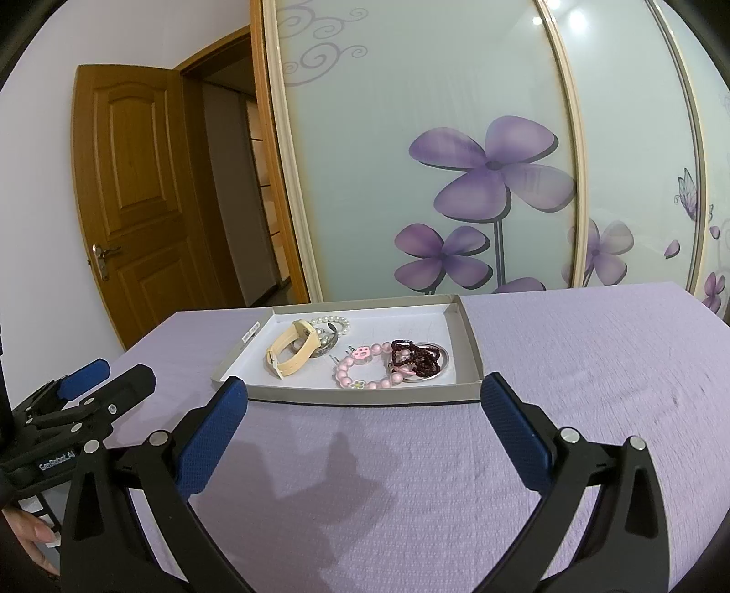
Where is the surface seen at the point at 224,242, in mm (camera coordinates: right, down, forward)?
(-980, -379, 1781)

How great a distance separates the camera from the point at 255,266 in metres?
2.370

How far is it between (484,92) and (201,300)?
1730 mm

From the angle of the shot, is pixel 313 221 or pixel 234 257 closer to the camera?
pixel 313 221

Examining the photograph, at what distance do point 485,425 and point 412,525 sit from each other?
11.0 centimetres

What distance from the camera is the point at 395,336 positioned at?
365 millimetres

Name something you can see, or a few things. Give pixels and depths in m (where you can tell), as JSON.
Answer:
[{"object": "silver ring", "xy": [443, 361]}, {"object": "white pearl bracelet", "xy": [333, 319]}, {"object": "cream watch", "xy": [292, 354]}, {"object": "shallow grey cardboard tray", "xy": [365, 395], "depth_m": 0.251}, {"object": "dark red bead string", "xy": [413, 356]}, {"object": "pink bead bracelet", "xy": [367, 365]}]

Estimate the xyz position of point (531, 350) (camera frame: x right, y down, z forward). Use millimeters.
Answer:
(198, 64, 288)

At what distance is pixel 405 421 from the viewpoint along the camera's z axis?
0.237 meters

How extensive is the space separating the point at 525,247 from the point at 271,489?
0.796 m

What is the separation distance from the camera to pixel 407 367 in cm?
28.9

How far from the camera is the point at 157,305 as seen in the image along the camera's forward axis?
46.65 inches

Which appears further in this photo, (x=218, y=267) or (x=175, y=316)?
(x=218, y=267)

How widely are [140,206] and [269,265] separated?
159.0 cm

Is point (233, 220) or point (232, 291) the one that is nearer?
point (232, 291)

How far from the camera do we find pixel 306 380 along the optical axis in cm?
30.8

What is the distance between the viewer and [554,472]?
2.07 inches

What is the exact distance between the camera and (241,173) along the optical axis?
2.127m
